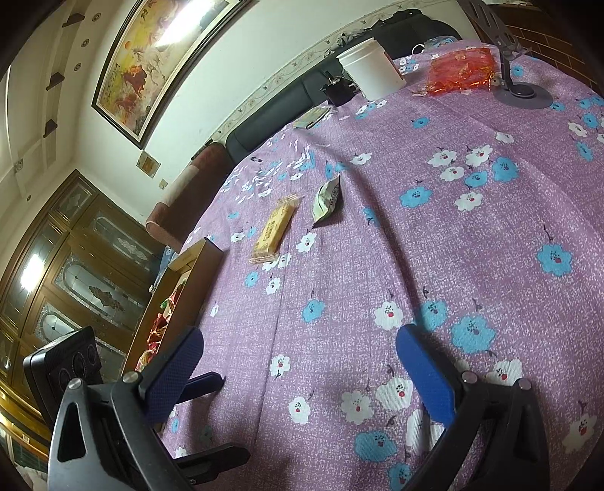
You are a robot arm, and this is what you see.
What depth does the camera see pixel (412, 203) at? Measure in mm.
156

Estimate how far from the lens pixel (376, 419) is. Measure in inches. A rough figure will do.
4

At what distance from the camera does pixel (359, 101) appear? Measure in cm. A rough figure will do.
37

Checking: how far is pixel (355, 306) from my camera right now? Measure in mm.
144

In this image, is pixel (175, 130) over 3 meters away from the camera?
No

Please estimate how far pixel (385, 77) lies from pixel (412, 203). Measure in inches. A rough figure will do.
11

